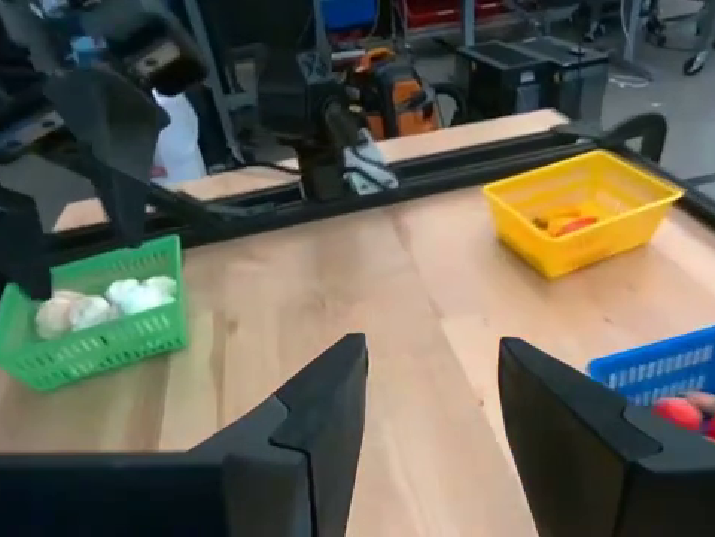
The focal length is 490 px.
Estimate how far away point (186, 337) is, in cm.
42.9
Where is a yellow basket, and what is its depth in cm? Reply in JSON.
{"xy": [595, 184], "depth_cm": 52.9}
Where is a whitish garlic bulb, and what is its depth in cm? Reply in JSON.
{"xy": [93, 312], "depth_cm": 40.9}
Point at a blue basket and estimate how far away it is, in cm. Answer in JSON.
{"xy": [714, 358], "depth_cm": 32.0}
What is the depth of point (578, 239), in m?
0.42
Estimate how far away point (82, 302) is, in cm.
42.0
